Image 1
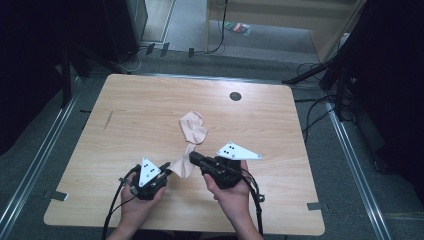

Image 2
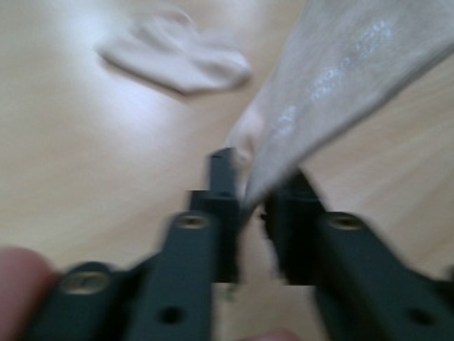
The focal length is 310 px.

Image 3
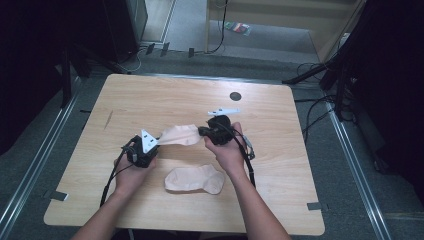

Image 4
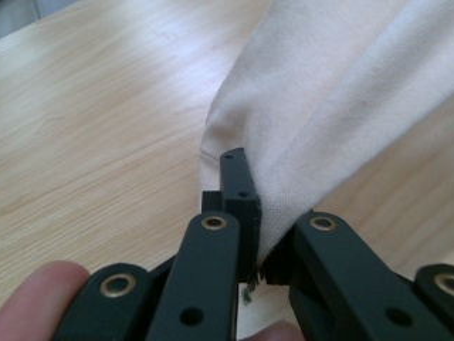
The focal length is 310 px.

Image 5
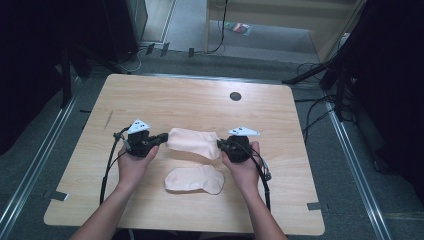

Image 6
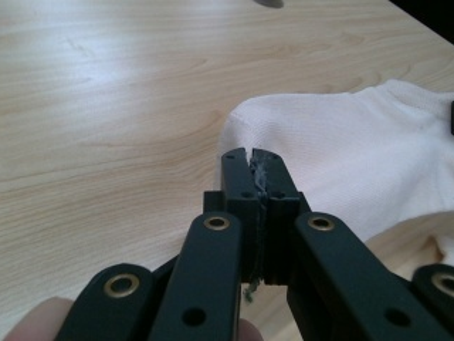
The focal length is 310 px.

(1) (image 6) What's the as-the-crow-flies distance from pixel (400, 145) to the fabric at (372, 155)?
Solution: Roughly 2.5 cm.
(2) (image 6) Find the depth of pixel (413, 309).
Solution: Roughly 5.0 cm.
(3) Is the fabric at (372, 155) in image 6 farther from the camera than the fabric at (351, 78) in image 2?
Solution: Yes.
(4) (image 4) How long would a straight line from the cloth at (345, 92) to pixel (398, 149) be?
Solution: Roughly 7.9 cm.
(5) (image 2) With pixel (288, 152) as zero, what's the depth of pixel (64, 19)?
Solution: Roughly 22.0 cm.
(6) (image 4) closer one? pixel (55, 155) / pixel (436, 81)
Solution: Pixel (436, 81).
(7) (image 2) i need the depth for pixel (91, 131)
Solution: Roughly 19.8 cm.
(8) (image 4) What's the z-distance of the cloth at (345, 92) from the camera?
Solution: Roughly 7.8 cm.
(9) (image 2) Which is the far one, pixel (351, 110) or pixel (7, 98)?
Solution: Pixel (7, 98).
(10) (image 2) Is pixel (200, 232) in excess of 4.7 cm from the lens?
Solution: Yes.
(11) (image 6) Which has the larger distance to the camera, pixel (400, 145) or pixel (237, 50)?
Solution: Pixel (237, 50).
